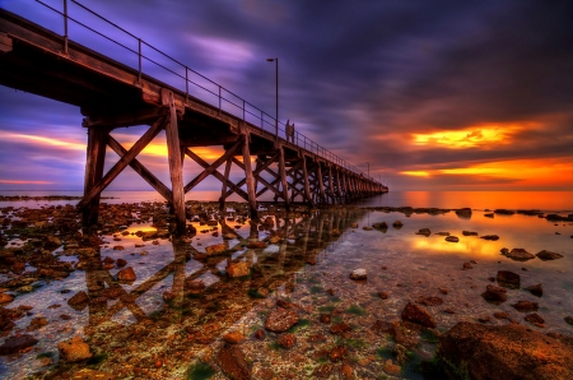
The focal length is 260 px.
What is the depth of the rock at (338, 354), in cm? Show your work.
Edges: (329, 353), (346, 353)
Real span ≈ 17.4 cm
Span in pixels = 346 − 329 = 17 px
Depth = focal length × real span / span in pixels = 260 × 17.4 / 17 = 266.1 cm
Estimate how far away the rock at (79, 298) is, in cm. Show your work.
Edges: (67, 302), (88, 295)
Real span ≈ 30.2 cm
Span in pixels = √((88 − 67)² + (302 − 295)²) = 22 px
Depth = focal length × real span / span in pixels = 260 × 30.2 / 22 = 356.9 cm
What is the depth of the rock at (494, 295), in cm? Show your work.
Edges: (481, 294), (507, 294)
Real span ≈ 38.7 cm
Span in pixels = 507 − 481 = 26 px
Depth = focal length × real span / span in pixels = 260 × 38.7 / 26 = 387.0 cm
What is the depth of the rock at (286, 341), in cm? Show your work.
Edges: (276, 340), (296, 340)
Real span ≈ 21.0 cm
Span in pixels = 296 − 276 = 20 px
Depth = focal length × real span / span in pixels = 260 × 21.0 / 20 = 273.0 cm
